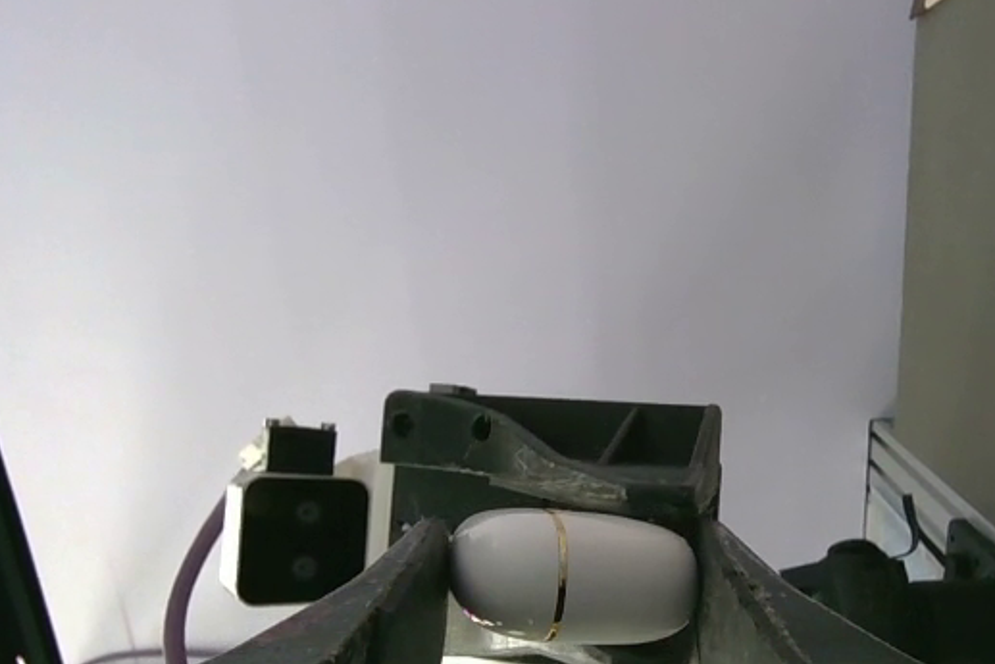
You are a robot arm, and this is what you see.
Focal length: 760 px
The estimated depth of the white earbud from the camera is 124 mm.
